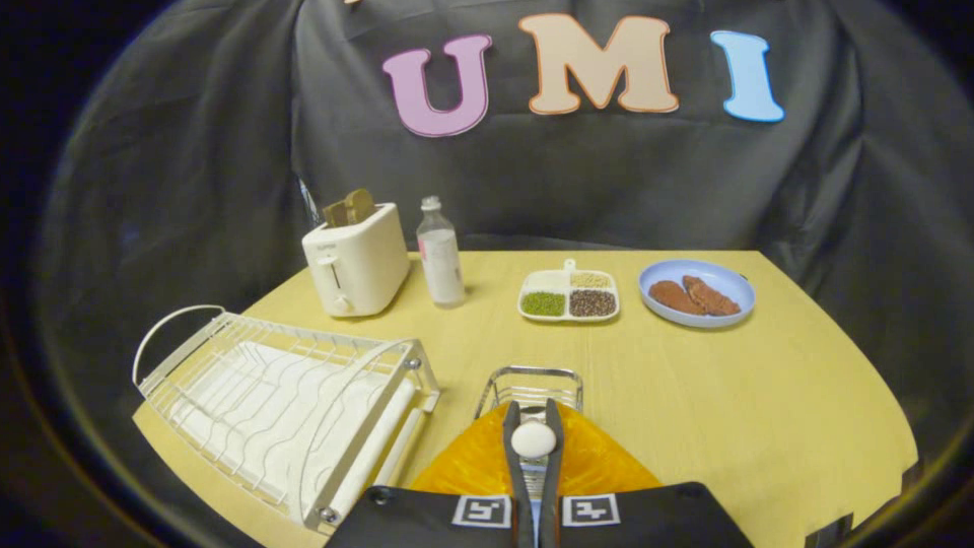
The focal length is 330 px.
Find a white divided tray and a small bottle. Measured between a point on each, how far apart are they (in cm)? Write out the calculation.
White divided tray: pixel (553, 280), depth ≈ 57.5 cm
Small bottle: pixel (435, 234), depth ≈ 48.8 cm
Gap across the image ≈ 20.0 cm
Depth gap = 57.5 − 48.8 = 8.7 cm
Total distance = √(gap across the image² + depth gap²) = √(20.0² + 8.7²) = 21.8 cm
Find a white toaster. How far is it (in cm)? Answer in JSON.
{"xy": [359, 265], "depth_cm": 47.3}
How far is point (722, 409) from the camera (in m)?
0.295
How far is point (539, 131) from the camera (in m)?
0.698
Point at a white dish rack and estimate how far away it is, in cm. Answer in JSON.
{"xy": [296, 402], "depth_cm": 30.7}
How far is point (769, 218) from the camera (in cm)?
68.6
